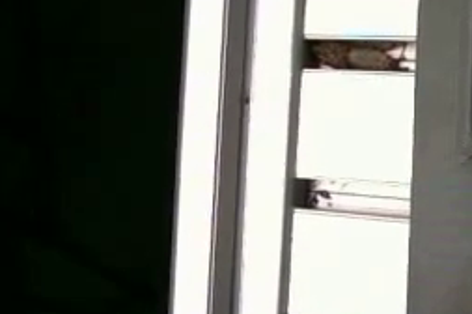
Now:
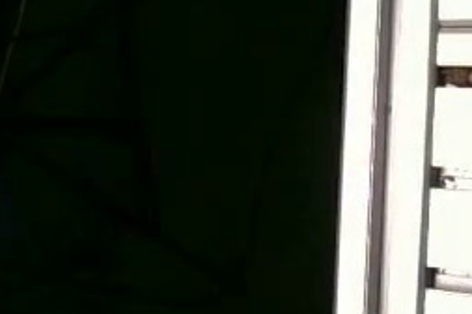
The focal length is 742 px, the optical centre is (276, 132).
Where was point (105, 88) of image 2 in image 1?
[4, 79]
